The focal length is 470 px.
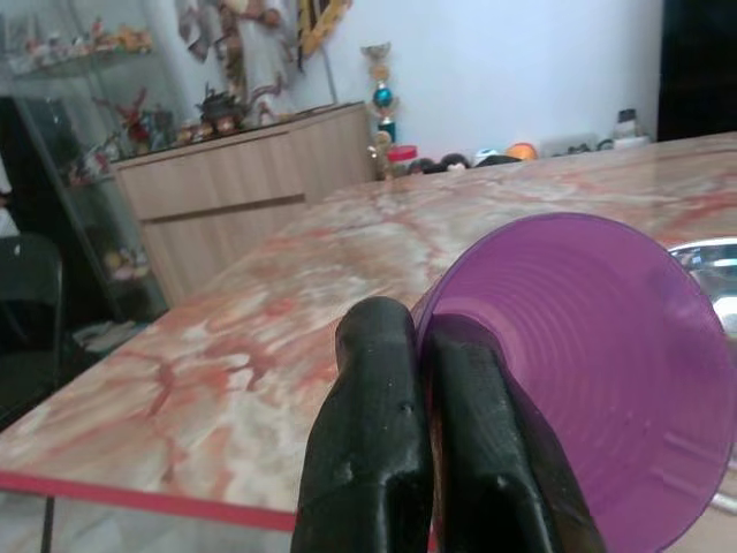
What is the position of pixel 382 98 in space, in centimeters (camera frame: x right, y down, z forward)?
(3.7, -56.9, 152.0)

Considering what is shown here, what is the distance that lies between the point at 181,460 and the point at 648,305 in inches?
11.86

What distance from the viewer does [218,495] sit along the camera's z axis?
0.273 meters

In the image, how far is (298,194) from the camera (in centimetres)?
115.4

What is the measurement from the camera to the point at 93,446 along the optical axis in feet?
1.136

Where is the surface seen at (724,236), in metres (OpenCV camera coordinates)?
(0.352, -0.034, 0.456)

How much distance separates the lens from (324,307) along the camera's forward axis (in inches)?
19.32

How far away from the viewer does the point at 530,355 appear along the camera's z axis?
5.78 inches

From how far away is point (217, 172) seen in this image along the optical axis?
47.01 inches

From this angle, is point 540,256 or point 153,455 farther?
point 153,455

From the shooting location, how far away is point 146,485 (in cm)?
29.5

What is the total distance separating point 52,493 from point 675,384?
391 millimetres

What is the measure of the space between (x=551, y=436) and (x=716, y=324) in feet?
0.239

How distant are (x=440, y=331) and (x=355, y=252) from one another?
0.556 metres

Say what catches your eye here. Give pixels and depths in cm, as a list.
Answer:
- purple cup (576,368): 13.6 cm

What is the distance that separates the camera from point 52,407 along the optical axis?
1.369 feet

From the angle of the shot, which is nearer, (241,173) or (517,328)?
(517,328)

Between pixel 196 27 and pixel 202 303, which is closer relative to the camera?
pixel 202 303
